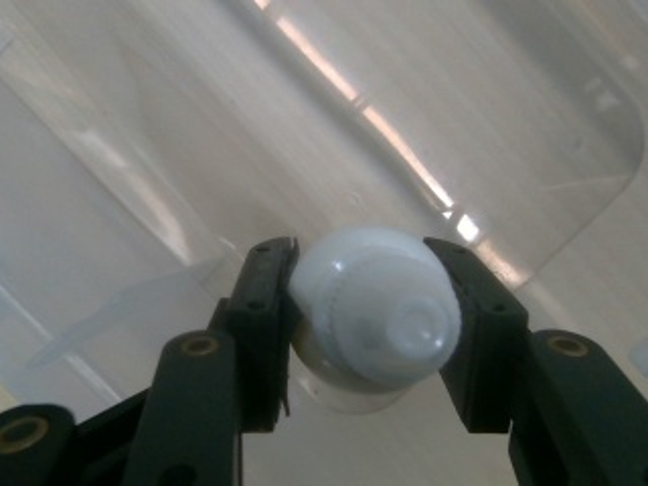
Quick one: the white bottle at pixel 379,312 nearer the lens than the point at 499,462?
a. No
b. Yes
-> b.
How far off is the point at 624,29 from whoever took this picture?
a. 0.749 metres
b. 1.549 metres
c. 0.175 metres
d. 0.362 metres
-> c.
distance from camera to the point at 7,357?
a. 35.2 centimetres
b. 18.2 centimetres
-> b.
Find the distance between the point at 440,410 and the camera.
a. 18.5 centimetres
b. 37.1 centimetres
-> a.
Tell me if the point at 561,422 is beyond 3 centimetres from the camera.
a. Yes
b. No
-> a.
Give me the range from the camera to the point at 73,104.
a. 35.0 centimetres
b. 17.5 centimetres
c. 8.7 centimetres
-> b.
